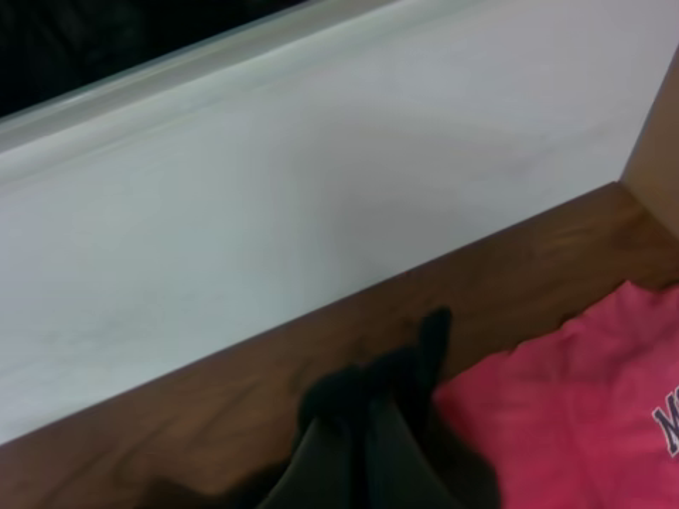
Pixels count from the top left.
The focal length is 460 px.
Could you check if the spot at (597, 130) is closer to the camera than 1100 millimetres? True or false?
true

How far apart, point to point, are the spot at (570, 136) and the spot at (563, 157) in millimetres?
~34 millimetres

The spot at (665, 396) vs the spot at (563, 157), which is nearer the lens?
the spot at (665, 396)

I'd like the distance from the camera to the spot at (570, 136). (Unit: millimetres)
~561 millimetres

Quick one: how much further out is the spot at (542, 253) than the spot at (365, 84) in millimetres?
~221 millimetres

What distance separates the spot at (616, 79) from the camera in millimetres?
~512 millimetres

